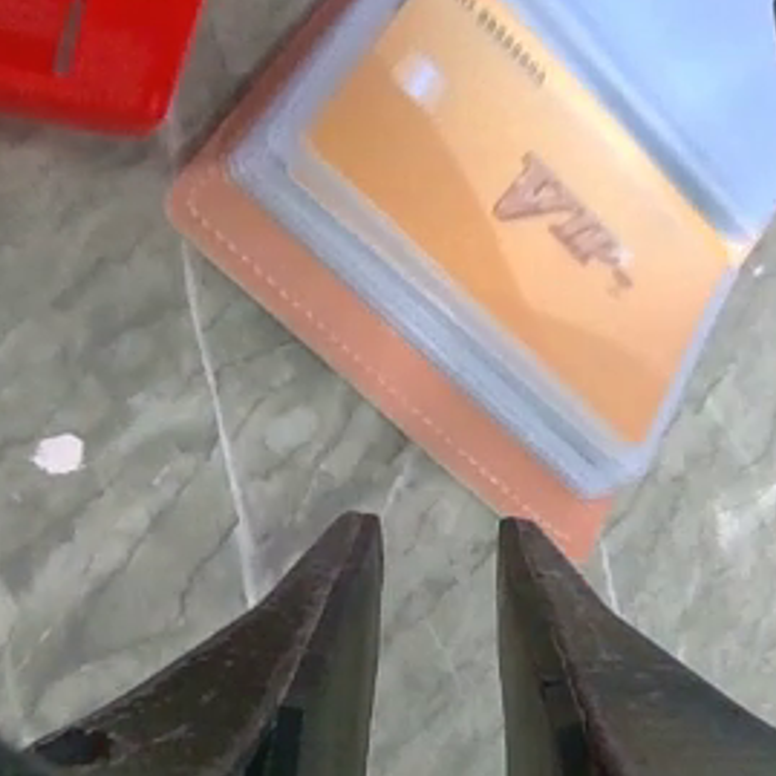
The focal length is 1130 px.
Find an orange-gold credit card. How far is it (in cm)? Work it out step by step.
Position in the image: (460, 122)
Edges: (360, 56), (699, 325)
Apparent size = √((699 - 360)² + (325 - 56)²) = 433 px
Physical size ≈ 8.6 cm
Depth = focal length × physical size / apparent size = 1130 × 8.6 / 433 = 22.4 cm
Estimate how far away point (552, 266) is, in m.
0.211
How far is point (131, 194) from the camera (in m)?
0.189
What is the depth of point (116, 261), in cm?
18.7
